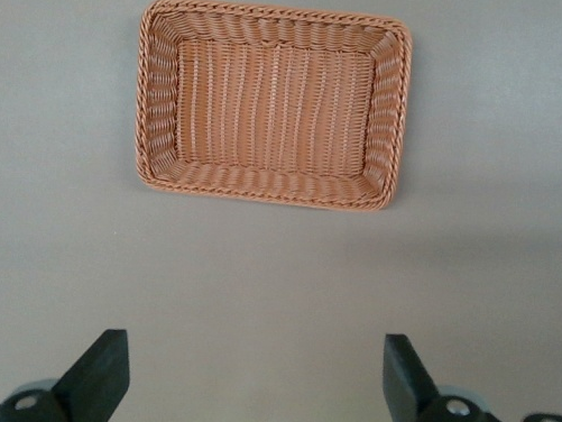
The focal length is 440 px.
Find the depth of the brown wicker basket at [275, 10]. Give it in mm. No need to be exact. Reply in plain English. Roughly 531 mm.
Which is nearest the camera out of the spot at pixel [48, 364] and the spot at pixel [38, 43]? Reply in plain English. That would be the spot at pixel [38, 43].
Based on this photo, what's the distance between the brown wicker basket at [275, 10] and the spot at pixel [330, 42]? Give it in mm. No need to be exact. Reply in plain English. ~88 mm
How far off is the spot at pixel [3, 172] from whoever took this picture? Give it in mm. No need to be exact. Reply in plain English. Approximately 650 mm.
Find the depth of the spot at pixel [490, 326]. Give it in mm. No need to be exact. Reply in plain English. 654 mm or so.
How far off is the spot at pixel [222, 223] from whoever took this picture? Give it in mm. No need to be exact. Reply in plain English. 647 mm, roughly.
